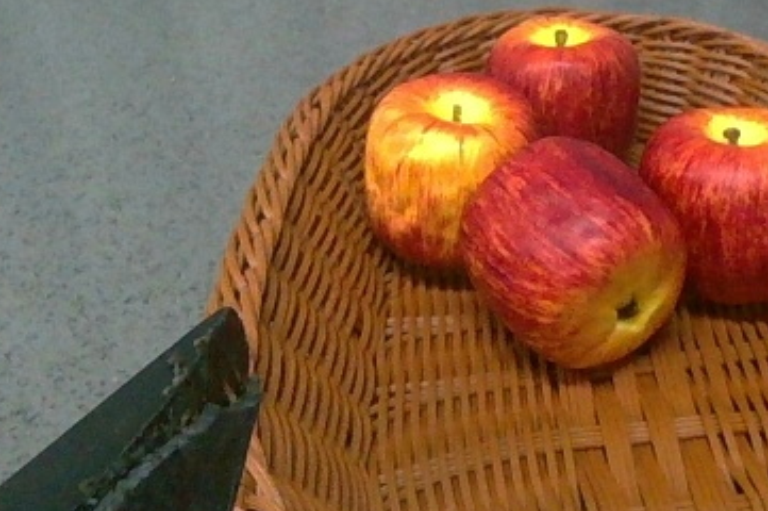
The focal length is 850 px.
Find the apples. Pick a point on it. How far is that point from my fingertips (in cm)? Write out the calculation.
Where the fingertips would meet: at (587, 321), depth ≈ 10.2 cm
Apples: at (577, 182), depth ≈ 26.9 cm
Ahead = object depth - fingertip depth = 26.9 - 10.2 = 16.7 cm
Right of the fingertips ≈ 1.1 cm
Down from the fingertips ≈ -0.9 cm
Distance = sqrt(ahead^2 + right^2 + down^2) = sqrt(16.7^2 + 1.1^2 + (-0.9)^2) = 16.8 cm
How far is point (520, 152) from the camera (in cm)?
28.9
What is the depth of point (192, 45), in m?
0.545
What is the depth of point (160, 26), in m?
0.572
